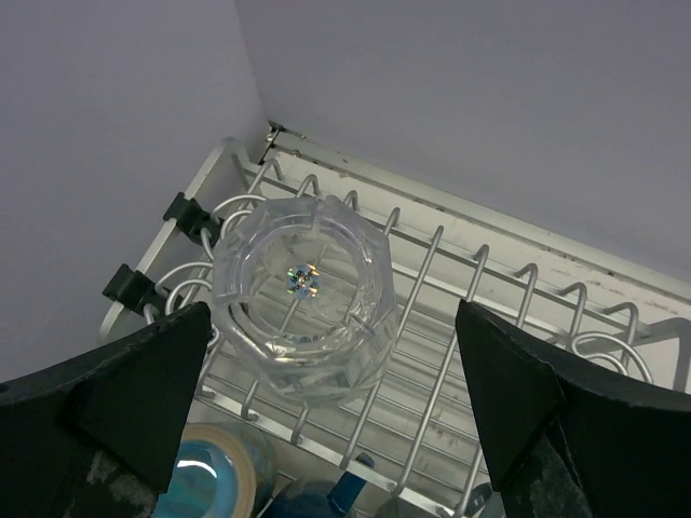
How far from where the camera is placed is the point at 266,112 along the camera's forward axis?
0.563 metres

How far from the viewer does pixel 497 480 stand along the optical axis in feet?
0.359

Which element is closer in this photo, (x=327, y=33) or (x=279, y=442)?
(x=327, y=33)

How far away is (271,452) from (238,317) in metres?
0.272

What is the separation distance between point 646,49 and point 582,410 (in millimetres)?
329

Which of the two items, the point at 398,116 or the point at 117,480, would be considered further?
the point at 398,116

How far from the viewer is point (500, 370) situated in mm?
106

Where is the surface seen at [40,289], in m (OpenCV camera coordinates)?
(-0.235, 0.021, 0.313)

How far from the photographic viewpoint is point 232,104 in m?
0.482

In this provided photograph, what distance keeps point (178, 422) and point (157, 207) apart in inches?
13.21

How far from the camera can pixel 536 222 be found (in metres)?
0.524

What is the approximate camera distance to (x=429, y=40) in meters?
0.359

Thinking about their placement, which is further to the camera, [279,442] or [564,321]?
[564,321]

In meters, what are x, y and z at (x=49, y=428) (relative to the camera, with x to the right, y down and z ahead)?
(-0.052, 0.029, 0.071)

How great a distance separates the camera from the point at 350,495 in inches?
12.11

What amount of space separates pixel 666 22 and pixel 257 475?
0.406 metres

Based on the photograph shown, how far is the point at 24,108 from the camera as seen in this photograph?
252 mm

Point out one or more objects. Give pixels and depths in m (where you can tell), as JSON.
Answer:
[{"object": "walls", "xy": [130, 130], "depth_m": 0.340}, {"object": "dish rack", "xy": [432, 270]}, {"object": "glass tumbler", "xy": [302, 291]}]
